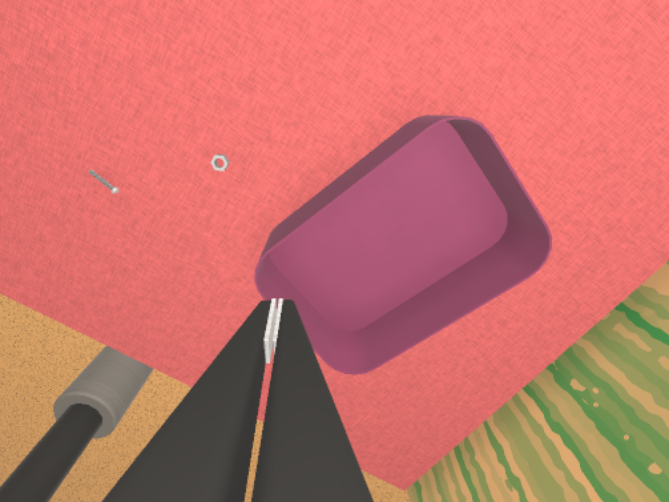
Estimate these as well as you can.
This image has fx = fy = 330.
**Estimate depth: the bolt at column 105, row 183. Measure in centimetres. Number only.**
34.9

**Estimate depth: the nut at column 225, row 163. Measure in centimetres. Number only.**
34.3

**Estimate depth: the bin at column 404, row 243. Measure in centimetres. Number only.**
39.3

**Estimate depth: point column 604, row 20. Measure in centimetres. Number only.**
31.5

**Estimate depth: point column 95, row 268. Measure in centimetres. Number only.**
39.5

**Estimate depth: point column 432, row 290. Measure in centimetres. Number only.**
40.5

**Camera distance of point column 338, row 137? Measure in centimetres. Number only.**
34.6

